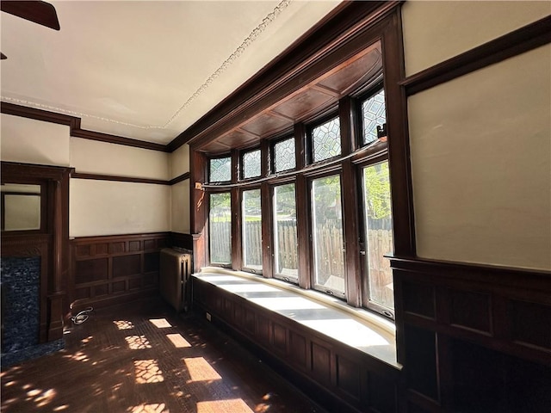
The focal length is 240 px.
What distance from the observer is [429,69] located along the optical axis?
1.33 meters

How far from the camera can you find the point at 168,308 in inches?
163

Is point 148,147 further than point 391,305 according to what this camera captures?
Yes

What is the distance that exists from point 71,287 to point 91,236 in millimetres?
812

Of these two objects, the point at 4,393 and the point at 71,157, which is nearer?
the point at 4,393

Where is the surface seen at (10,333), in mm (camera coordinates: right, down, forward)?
(-3039, 1458, 2770)

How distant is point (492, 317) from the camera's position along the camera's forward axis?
1.13 meters

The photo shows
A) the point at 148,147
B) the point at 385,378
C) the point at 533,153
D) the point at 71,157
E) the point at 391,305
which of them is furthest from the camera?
the point at 148,147

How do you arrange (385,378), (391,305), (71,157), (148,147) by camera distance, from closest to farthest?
1. (385,378)
2. (391,305)
3. (71,157)
4. (148,147)

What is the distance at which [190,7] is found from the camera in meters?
1.68

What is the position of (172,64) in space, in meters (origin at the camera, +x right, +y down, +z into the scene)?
(-0.99, -1.37, 2.33)

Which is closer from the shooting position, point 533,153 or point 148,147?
point 533,153

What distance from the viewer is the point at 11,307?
9.20ft

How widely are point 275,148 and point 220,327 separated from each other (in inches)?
103

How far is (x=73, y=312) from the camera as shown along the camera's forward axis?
3.73 m

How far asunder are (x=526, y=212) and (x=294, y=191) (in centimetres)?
222

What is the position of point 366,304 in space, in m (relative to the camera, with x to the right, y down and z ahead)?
(0.82, 0.88, 2.17)

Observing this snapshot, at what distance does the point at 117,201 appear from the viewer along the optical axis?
4258 millimetres

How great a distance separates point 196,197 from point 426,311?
3.55 meters

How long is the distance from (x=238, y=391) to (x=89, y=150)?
167 inches

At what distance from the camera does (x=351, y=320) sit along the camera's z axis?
80.5 inches

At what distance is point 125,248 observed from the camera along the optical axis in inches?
168

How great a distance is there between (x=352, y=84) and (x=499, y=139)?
4.46 feet
